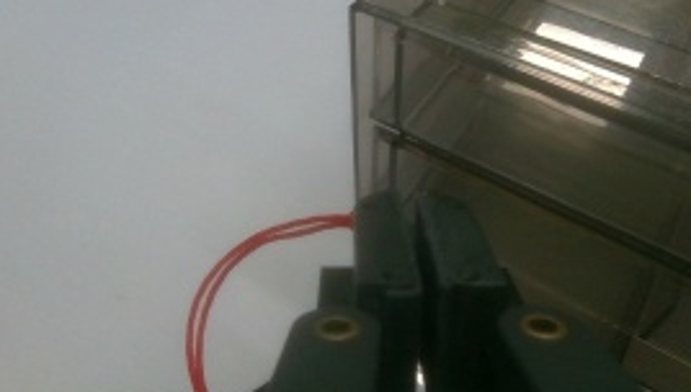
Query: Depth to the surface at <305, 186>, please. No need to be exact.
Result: 0.22 meters.
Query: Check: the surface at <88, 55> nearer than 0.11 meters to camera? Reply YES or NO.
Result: NO.
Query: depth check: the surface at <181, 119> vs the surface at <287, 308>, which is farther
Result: The surface at <181, 119>.
